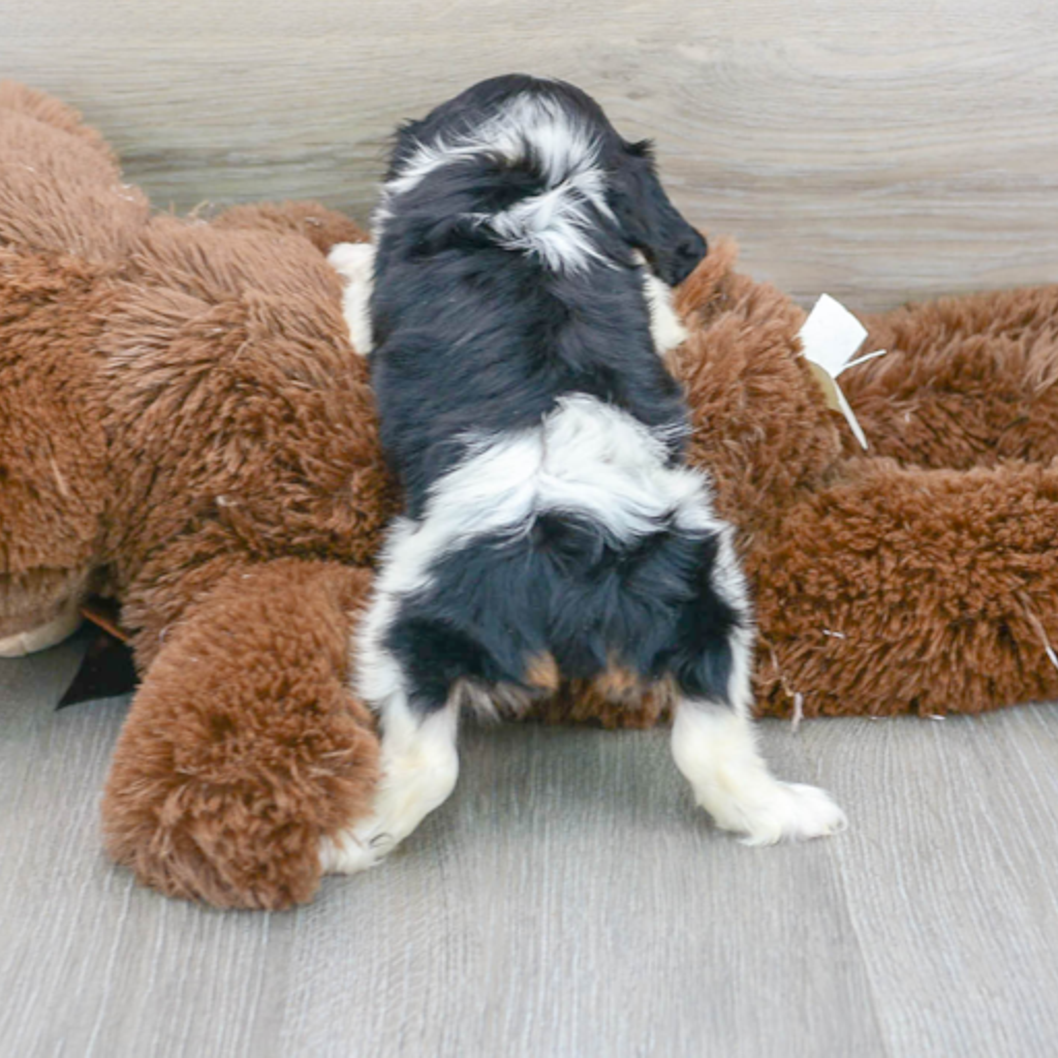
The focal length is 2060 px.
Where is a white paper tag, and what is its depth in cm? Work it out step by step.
Location: (833, 354)
Edges: (821, 296), (864, 449)
Apparent size = sqrt((864 - 821)^2 + (449 - 296)^2) = 159 px
Real size: about 6.3 cm
Depth = focal length * real size / apparent size = 2060 * 6.3 / 159 = 81.6 cm
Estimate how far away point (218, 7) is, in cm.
84.6
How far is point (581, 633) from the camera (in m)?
0.668
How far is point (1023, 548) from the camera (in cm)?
75.0
